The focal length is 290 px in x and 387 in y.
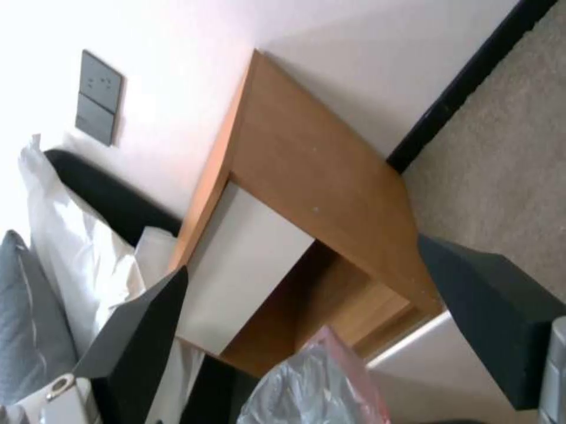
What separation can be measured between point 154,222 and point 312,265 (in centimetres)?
47.9

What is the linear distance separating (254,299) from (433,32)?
0.525m

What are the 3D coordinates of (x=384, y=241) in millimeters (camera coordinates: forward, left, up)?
(526, -184, -39)

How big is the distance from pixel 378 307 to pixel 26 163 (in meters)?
0.871

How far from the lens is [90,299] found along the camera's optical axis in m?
0.709

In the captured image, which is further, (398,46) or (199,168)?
(199,168)

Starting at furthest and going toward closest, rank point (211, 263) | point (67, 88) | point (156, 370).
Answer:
point (67, 88) > point (211, 263) > point (156, 370)

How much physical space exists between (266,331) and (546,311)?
71.6cm

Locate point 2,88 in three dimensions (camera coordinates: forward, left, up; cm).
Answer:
(69.6, 69.1, 22.9)

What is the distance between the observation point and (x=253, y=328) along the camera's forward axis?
726 mm

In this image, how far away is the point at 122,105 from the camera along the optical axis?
70.1 centimetres

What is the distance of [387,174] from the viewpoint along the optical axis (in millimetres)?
685

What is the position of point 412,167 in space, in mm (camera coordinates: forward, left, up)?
(709, -317, 85)

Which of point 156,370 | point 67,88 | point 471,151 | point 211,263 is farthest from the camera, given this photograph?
point 67,88

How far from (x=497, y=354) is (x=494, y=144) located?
0.583 m

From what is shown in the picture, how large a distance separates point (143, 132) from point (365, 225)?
584 millimetres

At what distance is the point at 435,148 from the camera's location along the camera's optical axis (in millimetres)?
662

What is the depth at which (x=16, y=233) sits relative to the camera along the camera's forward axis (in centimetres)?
67.5

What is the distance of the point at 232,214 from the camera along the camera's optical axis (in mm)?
413

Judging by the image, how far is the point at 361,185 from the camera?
0.576 metres

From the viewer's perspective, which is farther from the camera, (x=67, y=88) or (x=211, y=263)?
(x=67, y=88)

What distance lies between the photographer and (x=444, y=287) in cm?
10.7
